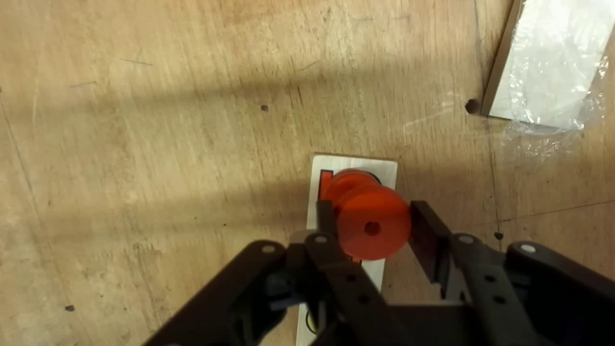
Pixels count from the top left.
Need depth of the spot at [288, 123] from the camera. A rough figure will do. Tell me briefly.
23 cm.

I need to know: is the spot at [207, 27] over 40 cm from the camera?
no

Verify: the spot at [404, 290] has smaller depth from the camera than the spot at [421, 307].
no

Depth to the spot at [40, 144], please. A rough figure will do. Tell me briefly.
It's about 23 cm away.

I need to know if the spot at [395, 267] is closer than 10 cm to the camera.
no

